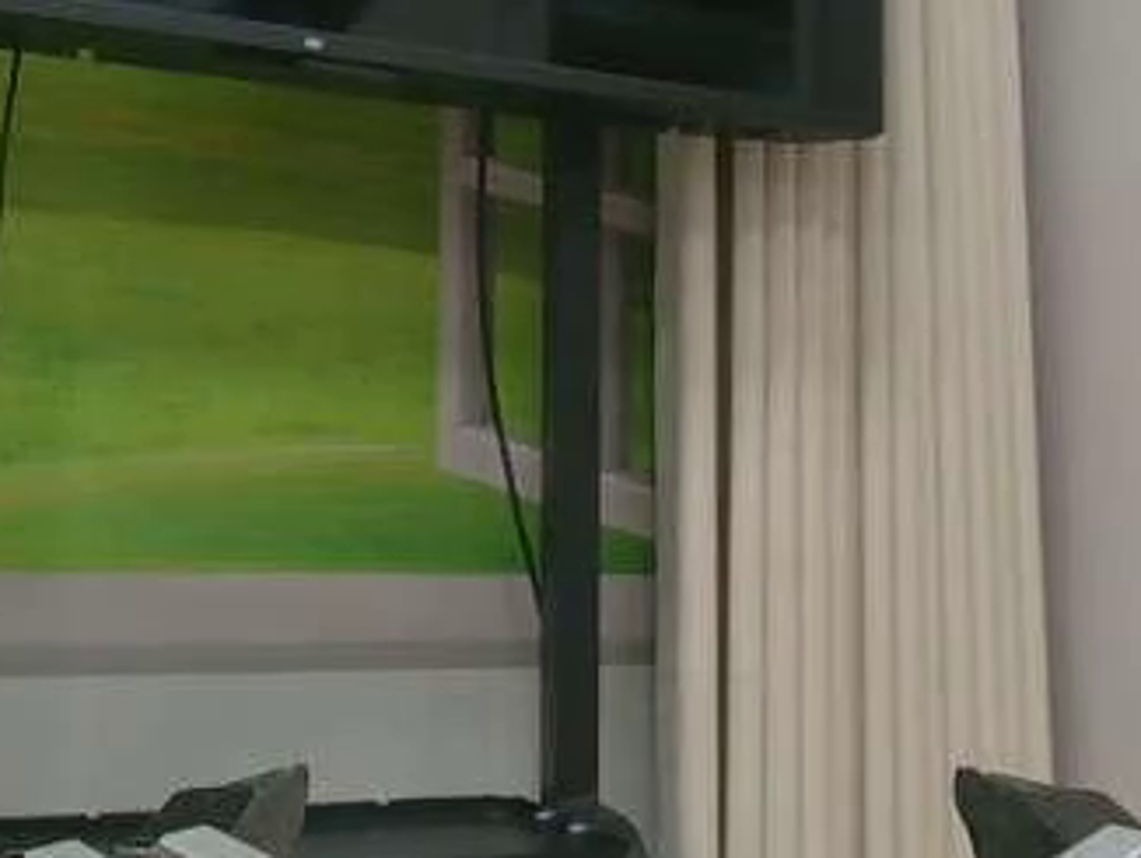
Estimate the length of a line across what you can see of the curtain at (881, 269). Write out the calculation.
Real span: about 35.1 cm
Edge pixels: (659, 269), (1030, 269)
Apparent span = 1030 - 659 = 371 px
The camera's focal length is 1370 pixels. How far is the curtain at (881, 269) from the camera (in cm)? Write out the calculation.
Distance from the camera = focal length * real span / apparent span = 1370 * 35.1 / 371 = 129.6 cm
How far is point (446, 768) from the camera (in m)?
1.218
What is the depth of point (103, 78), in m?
1.153
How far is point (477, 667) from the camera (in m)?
1.232
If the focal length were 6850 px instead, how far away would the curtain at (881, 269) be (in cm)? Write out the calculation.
Distance from the camera = focal length * real span / apparent span = 6850 * 35.1 / 371 = 648.1 cm
